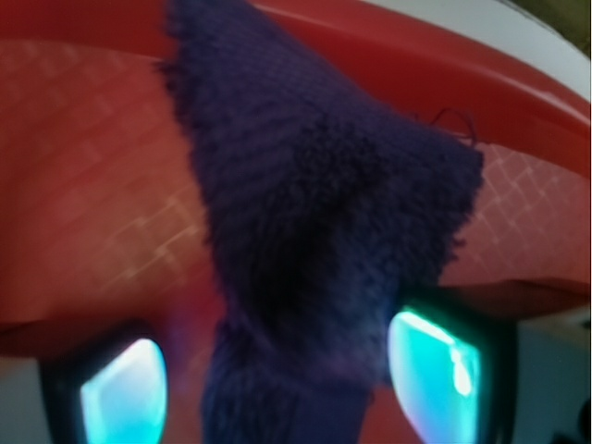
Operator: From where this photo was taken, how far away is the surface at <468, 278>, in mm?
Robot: Close to 82 mm.
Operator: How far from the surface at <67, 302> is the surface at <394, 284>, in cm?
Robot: Approximately 7.2 cm.
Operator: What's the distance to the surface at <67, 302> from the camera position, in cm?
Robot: Close to 6.5 cm.
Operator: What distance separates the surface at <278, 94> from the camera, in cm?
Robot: 6.0 cm or so.
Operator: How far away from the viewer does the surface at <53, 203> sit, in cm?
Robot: It's 6.6 cm away.
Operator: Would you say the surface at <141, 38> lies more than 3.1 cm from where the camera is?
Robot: yes
